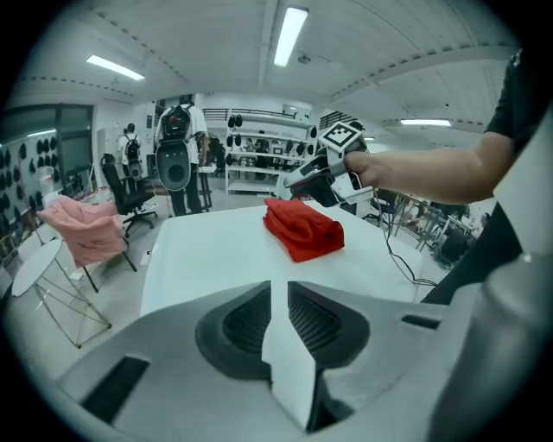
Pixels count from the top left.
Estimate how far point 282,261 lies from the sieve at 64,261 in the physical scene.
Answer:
I can't see the sieve here.
Give a pixel on a white counter, and its distance along the optical axis in m.
Answer:
208,250, 0.30 m
For this image, determine the depth of point 313,151.
Answer:
2.89 m
Q: distance between point 366,176 and point 167,214?
Answer:
2.66 m
